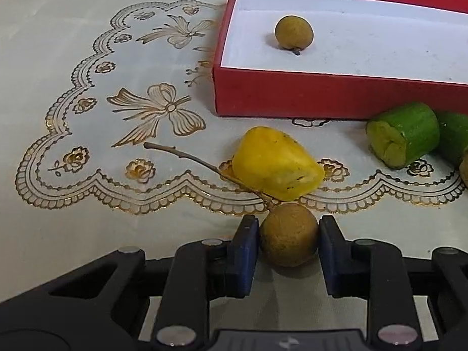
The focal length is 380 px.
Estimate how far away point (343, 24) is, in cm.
35.6
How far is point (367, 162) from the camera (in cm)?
21.6
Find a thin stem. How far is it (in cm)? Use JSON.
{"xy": [163, 148], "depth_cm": 21.1}
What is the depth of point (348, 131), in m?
0.235
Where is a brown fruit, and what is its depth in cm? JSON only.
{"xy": [289, 230], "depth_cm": 13.9}
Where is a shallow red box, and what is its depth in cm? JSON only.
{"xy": [387, 45], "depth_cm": 33.1}
